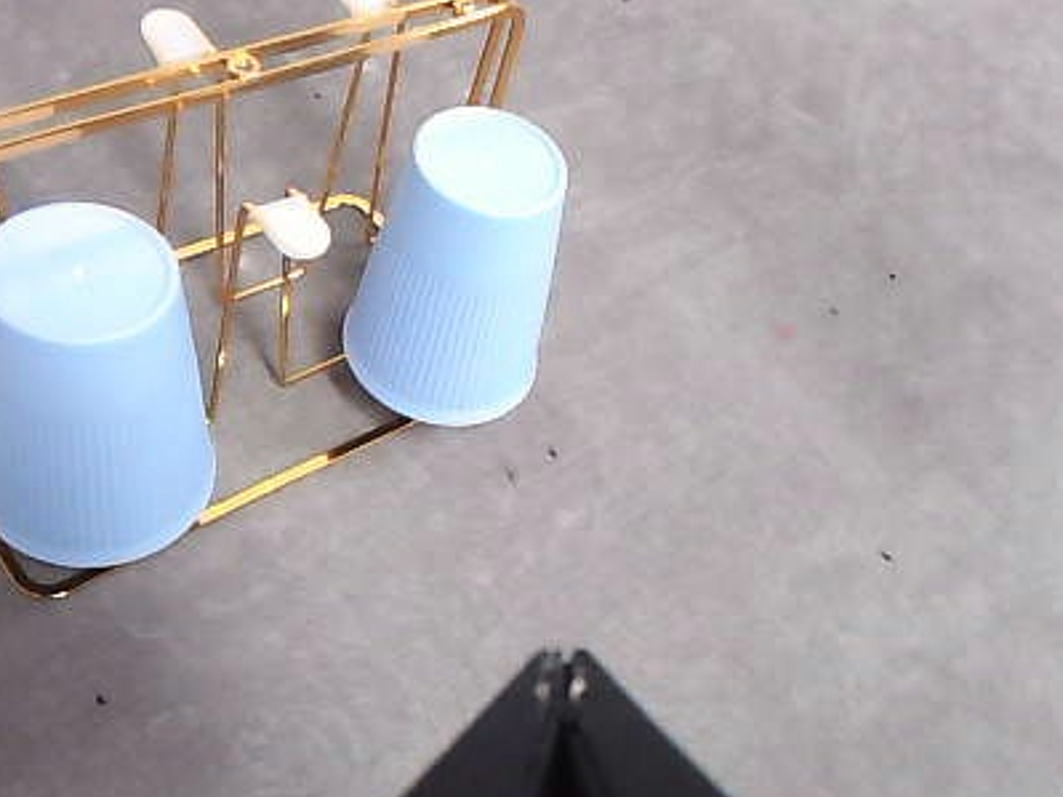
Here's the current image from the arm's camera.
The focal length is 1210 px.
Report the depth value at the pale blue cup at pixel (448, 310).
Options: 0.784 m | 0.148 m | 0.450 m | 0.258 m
0.450 m

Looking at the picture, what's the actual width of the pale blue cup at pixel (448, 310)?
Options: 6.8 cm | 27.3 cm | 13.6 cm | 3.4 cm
6.8 cm

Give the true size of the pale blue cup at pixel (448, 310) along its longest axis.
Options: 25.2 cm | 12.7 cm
12.7 cm

